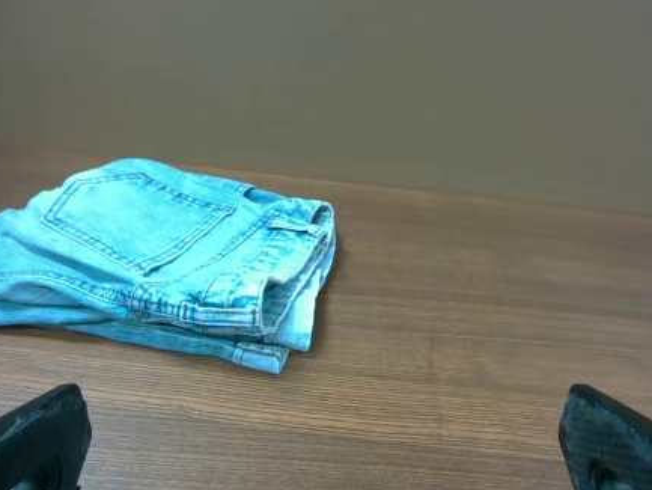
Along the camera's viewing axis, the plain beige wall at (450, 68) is 547 mm out.
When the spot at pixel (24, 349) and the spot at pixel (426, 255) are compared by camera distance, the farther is the spot at pixel (426, 255).
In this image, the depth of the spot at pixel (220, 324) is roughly 309 mm.
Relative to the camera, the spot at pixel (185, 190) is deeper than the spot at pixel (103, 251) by 110 mm.
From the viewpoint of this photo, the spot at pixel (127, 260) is 362 mm away.
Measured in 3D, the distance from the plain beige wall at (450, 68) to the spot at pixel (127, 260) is 402 mm.
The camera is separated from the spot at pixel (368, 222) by 537 mm.
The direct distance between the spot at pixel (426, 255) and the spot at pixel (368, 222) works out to 81 mm.
